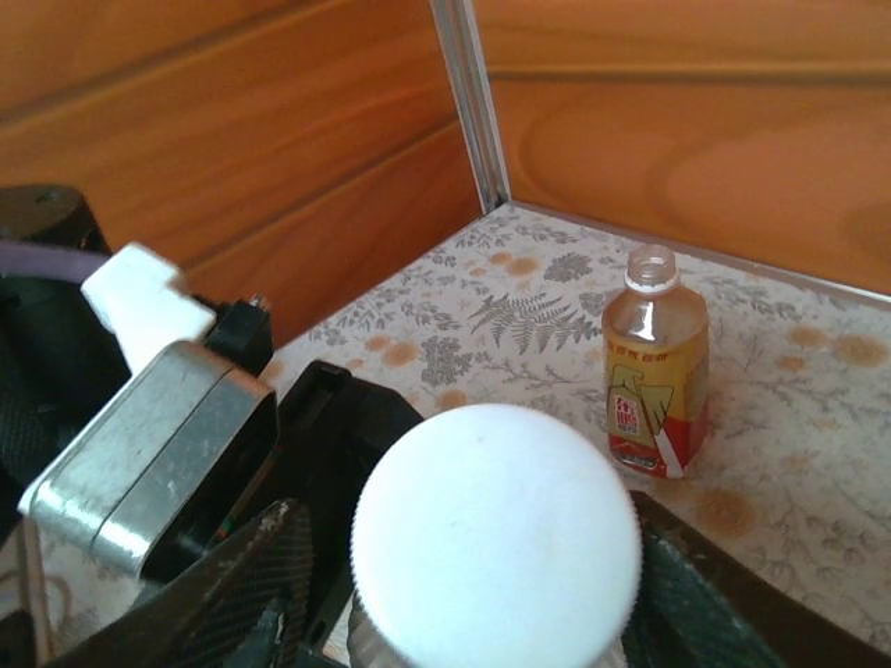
If the wide white cap at pixel [494, 543] were picked up and set down at the amber bottle at pixel [655, 362], which way would it have moved across the image: left or right? Answer: right
To bring the wide white cap at pixel [494, 543] over to the amber bottle at pixel [655, 362], does the robot need to move it down or up in the image? Answer: up
Does sliding the wide white cap at pixel [494, 543] across to the amber bottle at pixel [655, 362] bring it closer to the camera or take it farther from the camera? Answer: farther
Considering only width, is the amber bottle at pixel [655, 362] narrow enough to pass between fingers opened to 30 mm? Return a boolean. Answer: False
